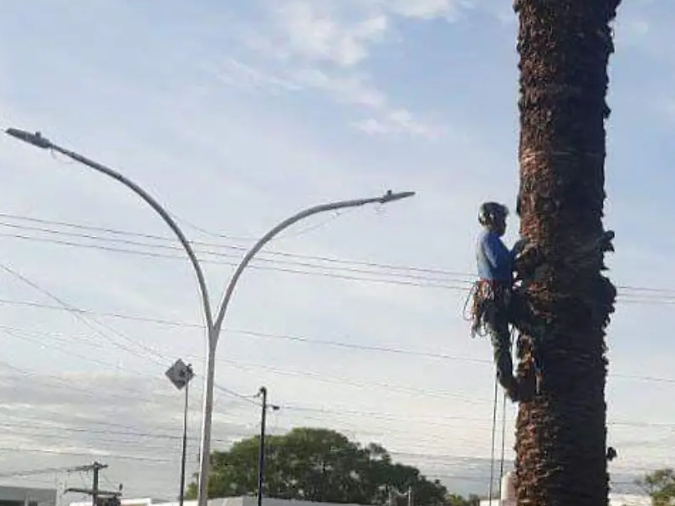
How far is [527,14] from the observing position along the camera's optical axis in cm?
1422

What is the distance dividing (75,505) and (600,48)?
59.8 meters

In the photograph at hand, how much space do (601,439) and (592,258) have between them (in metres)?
1.62

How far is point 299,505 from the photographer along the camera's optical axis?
6842cm

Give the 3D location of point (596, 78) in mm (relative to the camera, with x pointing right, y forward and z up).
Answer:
(2401, 13892, 1626)

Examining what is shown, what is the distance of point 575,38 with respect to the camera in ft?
45.4

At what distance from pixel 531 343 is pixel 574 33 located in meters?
2.92

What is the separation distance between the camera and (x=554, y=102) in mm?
13707

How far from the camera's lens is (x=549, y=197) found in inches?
532

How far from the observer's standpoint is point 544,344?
13.2 metres

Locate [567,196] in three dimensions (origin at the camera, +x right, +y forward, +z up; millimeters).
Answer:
(2063, 13471, 513)

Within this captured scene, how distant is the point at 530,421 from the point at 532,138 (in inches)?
102

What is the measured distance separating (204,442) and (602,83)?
16.5 m

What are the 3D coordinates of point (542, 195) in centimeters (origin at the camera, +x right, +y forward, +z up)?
(185, 1355, 52)

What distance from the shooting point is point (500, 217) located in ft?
44.7

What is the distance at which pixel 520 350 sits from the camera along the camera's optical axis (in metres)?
13.5

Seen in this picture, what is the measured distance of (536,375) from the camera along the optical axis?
13.3 meters

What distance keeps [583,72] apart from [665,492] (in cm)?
3326
